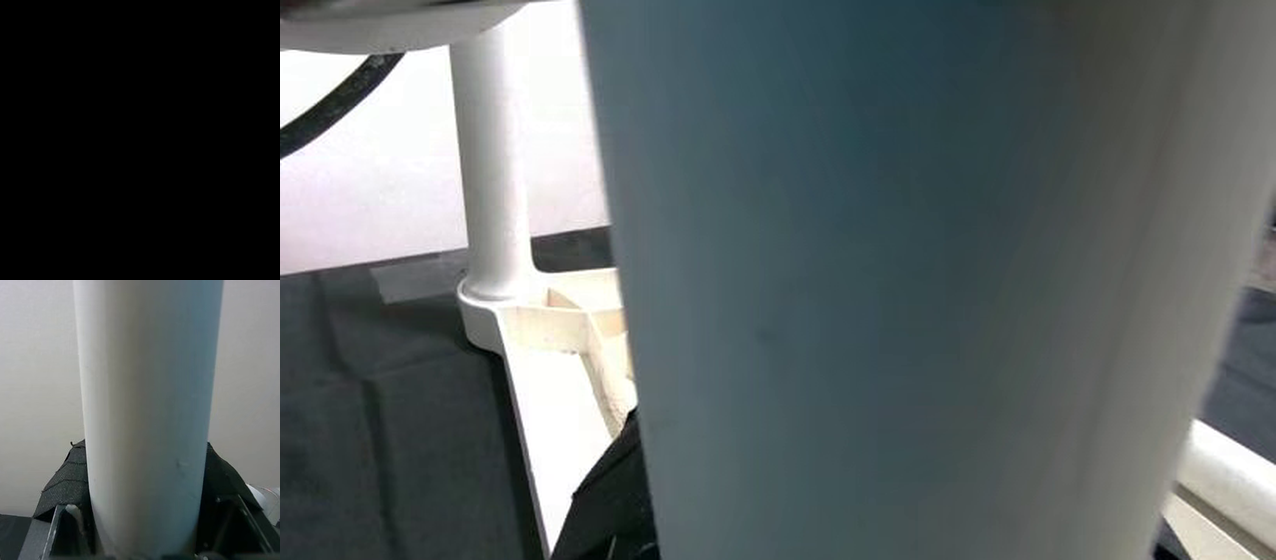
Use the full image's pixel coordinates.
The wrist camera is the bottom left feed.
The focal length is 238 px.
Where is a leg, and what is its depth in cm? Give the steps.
Position in the image: (146, 414)
Edge pixels: (83, 419), (208, 419)
Apparent size = 208 - 83 = 125 px
Actual size ~ 3.3 cm
Depth = focal length * actual size / apparent size = 238 * 3.3 / 125 = 6.3 cm
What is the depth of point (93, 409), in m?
0.061
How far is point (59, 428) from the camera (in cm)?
56.1
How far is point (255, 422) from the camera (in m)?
0.467
